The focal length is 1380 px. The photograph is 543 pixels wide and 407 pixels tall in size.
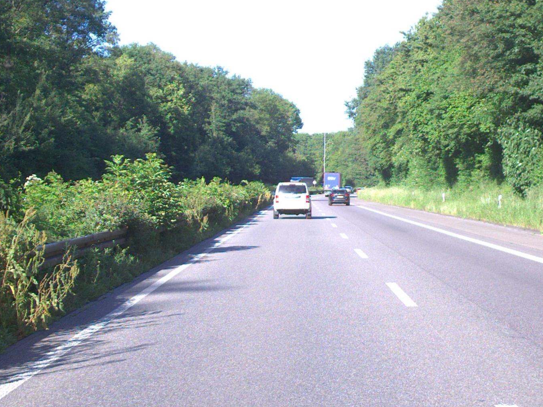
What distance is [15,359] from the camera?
40.4 feet

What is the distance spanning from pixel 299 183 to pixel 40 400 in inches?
2164

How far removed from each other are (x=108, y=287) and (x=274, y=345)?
17.2 ft

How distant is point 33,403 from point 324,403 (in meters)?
2.10

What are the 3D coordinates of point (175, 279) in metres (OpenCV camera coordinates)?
(-1.64, 1.28, 23.47)

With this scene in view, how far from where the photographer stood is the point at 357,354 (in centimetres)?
1303

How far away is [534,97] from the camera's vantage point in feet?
207

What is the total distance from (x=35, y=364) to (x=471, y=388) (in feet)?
12.9

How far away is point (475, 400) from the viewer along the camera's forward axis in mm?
10124

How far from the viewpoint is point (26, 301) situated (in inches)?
533

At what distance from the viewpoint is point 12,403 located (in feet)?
32.7

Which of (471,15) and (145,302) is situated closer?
(145,302)

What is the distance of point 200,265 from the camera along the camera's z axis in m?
27.6

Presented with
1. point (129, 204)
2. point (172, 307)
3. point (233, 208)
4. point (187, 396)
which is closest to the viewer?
point (187, 396)

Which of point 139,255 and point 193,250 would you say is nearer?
point 139,255

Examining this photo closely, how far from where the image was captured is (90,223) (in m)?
23.6

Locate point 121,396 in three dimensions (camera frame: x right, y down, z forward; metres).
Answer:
(-1.13, 1.44, 10.38)

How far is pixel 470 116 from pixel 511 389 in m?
64.0

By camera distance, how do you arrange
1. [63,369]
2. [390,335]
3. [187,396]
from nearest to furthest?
[187,396] → [63,369] → [390,335]

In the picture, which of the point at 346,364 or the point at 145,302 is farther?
the point at 145,302

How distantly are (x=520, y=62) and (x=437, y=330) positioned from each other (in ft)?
169

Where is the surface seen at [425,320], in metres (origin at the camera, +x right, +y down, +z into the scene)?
(1.82, 1.38, 16.19)

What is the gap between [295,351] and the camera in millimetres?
13206
